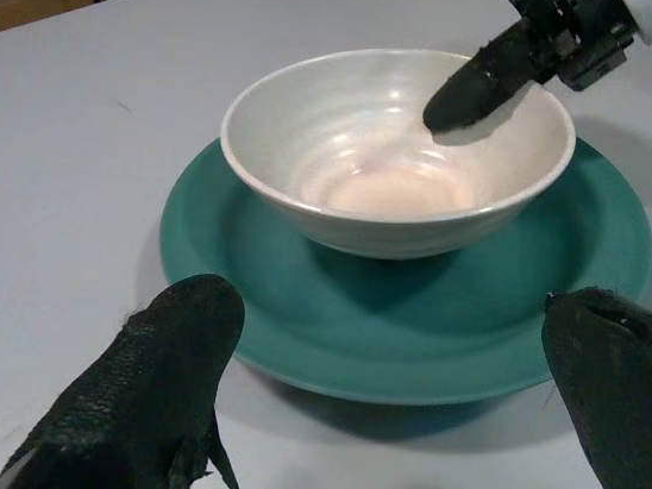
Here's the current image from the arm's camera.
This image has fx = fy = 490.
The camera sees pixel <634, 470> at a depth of 7 cm.
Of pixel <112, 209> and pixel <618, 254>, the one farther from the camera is pixel <112, 209>.
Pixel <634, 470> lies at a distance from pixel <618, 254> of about 16 cm.
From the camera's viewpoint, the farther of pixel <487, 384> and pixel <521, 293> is pixel <521, 293>.
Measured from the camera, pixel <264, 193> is 18 cm away.
